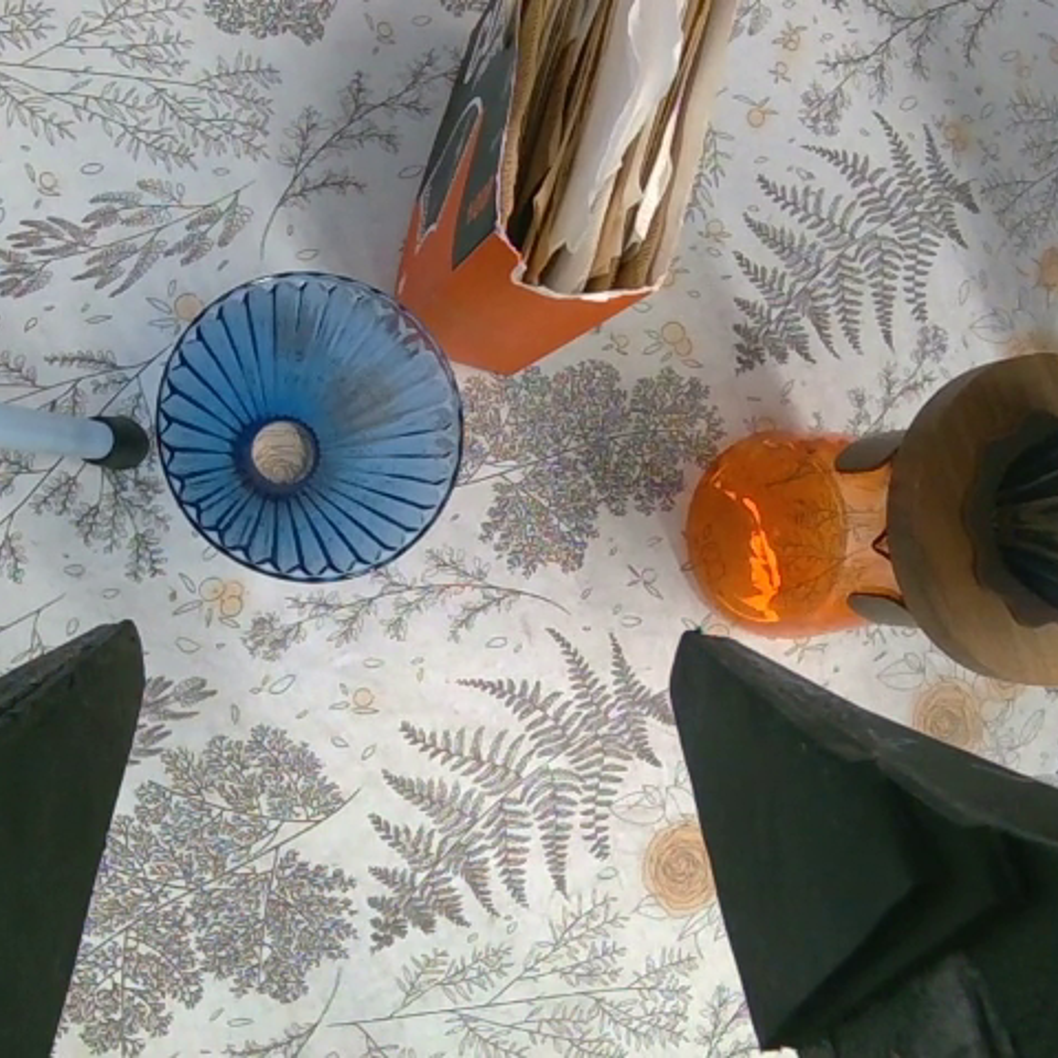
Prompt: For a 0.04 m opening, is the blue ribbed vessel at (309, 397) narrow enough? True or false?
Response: false

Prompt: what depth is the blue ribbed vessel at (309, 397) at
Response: 35.4 cm

